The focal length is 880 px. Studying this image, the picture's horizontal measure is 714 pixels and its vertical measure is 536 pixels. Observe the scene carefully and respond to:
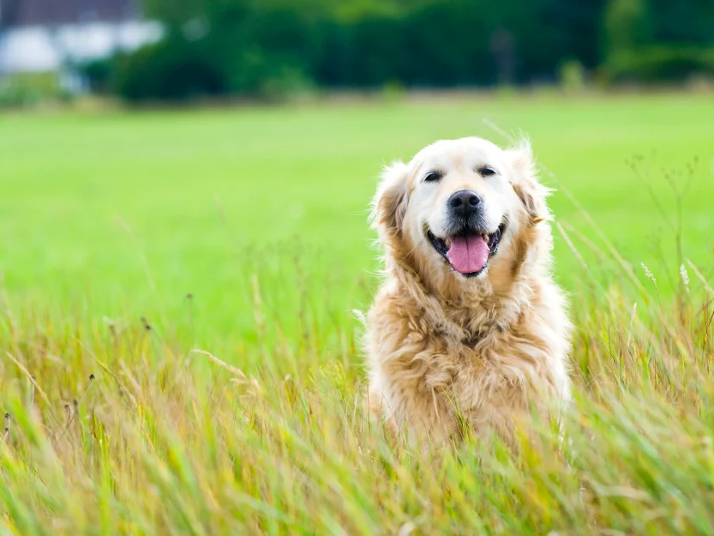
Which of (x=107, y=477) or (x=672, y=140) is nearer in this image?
(x=107, y=477)

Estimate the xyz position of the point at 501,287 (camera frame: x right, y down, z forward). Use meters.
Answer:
(0.63, 0.09, 3.89)

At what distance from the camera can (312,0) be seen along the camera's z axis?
2868 inches

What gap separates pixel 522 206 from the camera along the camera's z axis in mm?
4123

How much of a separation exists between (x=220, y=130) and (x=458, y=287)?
128 feet

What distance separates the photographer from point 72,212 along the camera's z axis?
17865mm

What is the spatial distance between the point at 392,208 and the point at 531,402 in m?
1.40

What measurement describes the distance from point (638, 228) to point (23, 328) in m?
10.3

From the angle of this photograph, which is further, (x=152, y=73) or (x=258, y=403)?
(x=152, y=73)

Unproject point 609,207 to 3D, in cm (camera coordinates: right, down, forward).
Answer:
(443, -107, 1549)

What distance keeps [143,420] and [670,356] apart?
1.85 m

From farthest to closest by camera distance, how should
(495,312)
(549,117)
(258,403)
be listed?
1. (549,117)
2. (495,312)
3. (258,403)

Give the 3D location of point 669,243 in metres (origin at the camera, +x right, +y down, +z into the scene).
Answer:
(3.99, -0.32, 11.30)

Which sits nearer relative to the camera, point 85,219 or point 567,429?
point 567,429

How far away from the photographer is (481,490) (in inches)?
98.9

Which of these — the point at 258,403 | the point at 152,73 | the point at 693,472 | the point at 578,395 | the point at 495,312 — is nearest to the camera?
the point at 693,472

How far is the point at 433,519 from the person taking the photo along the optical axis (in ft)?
7.80

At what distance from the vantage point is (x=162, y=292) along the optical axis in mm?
10008

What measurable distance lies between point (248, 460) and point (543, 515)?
904 millimetres

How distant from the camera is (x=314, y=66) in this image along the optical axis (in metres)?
72.0

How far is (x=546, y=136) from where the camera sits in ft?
99.1

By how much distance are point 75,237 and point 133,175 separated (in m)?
10.2

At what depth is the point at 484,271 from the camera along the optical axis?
3.80m
